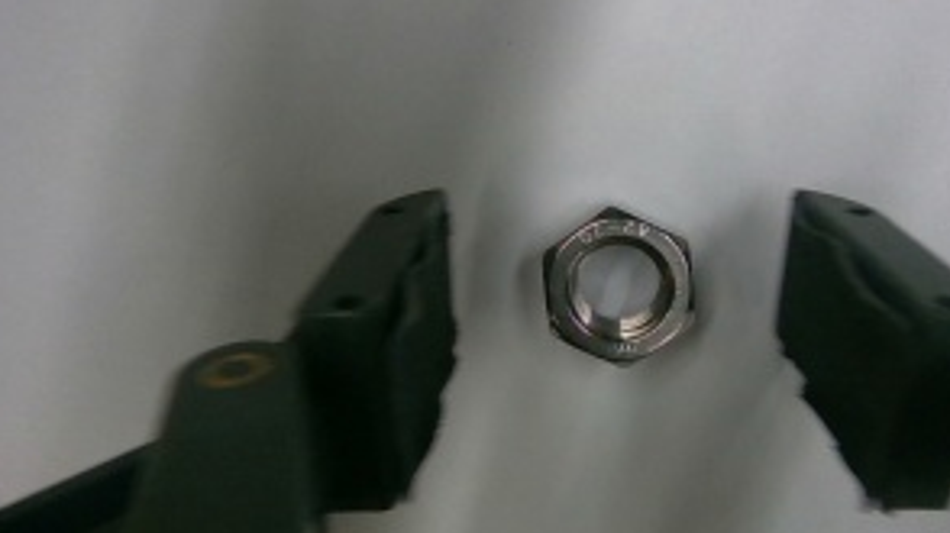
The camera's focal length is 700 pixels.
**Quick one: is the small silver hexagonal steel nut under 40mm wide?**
yes

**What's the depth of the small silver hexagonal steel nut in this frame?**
about 104mm

